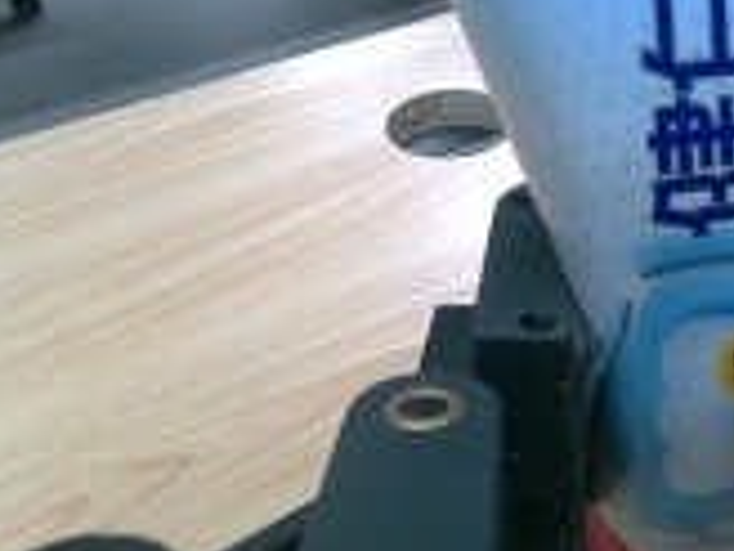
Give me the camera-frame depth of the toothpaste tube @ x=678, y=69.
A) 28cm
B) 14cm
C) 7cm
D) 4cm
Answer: C)
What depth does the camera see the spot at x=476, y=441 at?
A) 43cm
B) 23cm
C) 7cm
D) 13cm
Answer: C)
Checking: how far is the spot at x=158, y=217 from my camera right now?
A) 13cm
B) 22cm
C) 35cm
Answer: C)
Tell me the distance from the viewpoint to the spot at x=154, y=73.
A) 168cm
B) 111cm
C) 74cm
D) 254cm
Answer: A)
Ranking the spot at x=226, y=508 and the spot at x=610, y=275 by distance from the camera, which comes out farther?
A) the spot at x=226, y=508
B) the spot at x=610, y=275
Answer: A)
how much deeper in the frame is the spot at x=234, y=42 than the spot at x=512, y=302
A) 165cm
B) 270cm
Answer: A)
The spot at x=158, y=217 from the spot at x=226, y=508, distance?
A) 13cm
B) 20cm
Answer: A)
